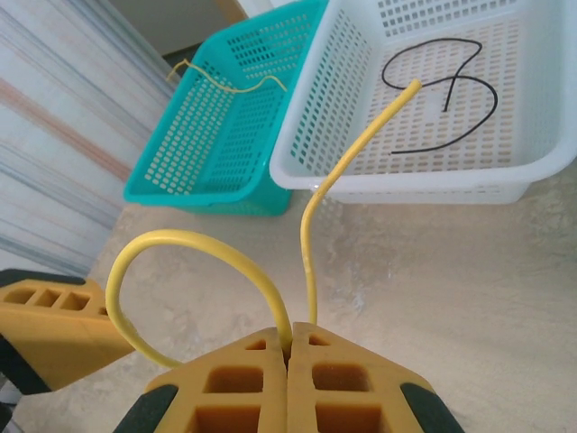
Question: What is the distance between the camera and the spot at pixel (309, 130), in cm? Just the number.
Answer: 42.1

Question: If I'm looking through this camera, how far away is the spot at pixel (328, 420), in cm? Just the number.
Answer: 6.0

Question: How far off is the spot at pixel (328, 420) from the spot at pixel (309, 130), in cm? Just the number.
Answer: 38.6

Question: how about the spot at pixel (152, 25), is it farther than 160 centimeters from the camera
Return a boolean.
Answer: True

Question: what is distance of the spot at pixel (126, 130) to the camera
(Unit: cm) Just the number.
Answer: 78.3

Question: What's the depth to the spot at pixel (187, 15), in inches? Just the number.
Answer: 106.3

